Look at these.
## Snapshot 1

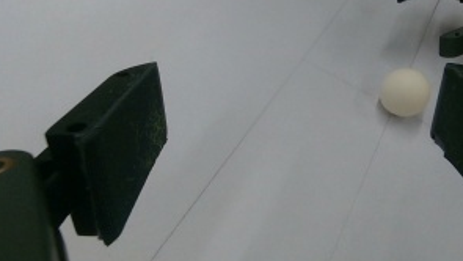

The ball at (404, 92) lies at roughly 27.1 centimetres from the camera.
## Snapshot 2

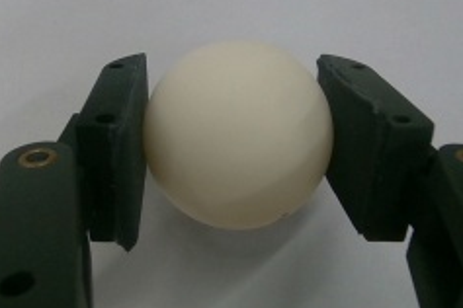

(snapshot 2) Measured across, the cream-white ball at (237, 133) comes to 3.6 centimetres.
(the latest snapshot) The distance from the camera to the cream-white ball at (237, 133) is 7.3 centimetres.
